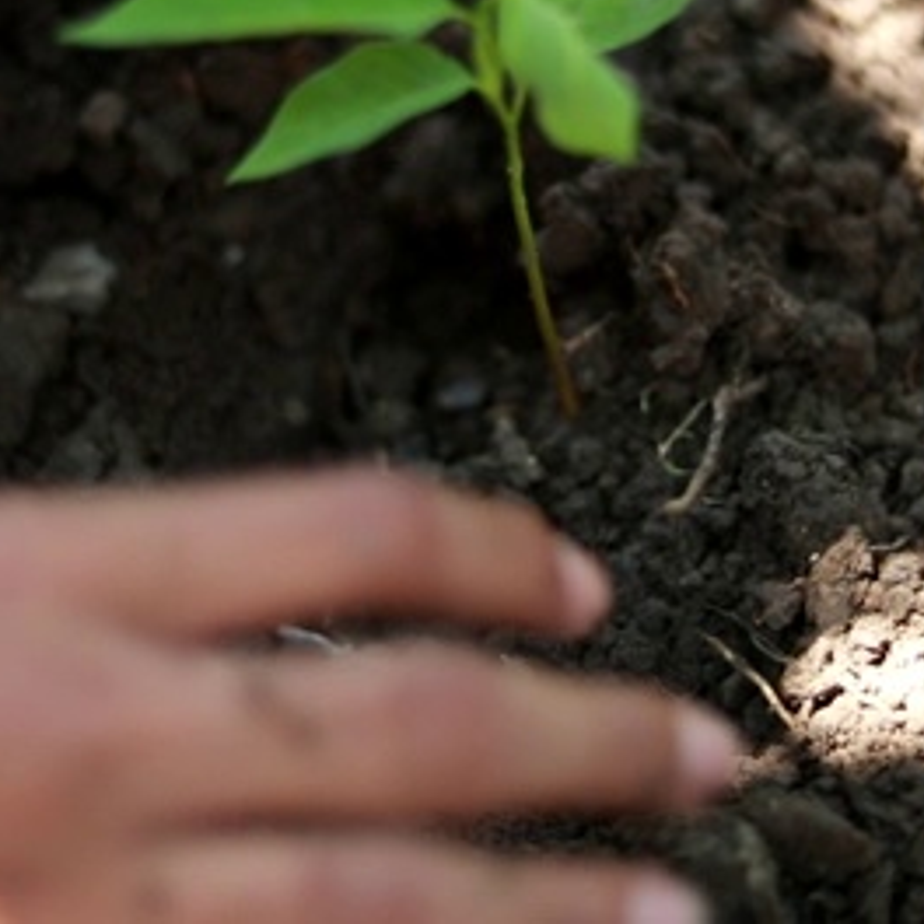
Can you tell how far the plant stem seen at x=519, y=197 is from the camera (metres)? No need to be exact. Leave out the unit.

0.63

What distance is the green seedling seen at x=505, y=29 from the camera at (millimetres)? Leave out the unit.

571

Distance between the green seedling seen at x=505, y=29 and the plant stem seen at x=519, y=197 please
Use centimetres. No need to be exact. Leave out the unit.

6

